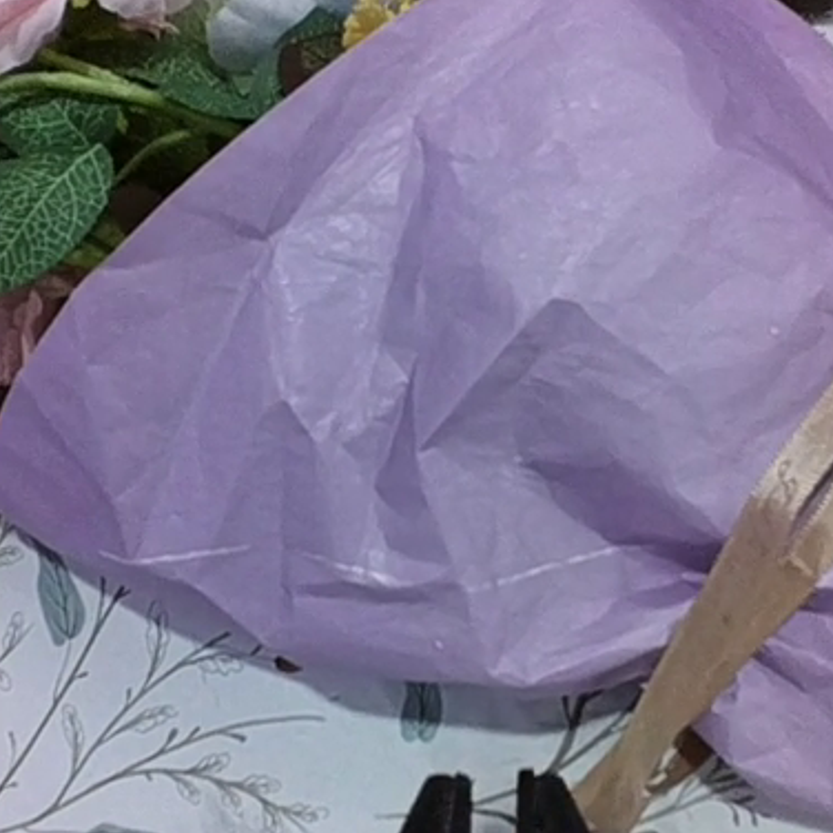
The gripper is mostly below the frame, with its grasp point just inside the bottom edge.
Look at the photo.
**Need the left-right offset of the tan ribbon seen at (831, 475) wrt the fingertips. Reply in plain English.**
Roughly 62 millimeters to the right for the tan ribbon seen at (831, 475).

**How far to the side of the end effector does the paper seen at (433, 395) lie? Reply in plain English.**
From here, 11 millimeters to the left.

**To get the paper seen at (433, 395) straight ahead of the gripper, up or down in its camera view? Reply in plain English.**
It's up.

**how far ahead along the gripper direction is the paper seen at (433, 395)
Reply in plain English.**
I'd say 56 millimeters.

**how far forward must the claw go to be level with the tan ribbon seen at (831, 475)
Reply in plain English.**
That'd be 51 millimeters.

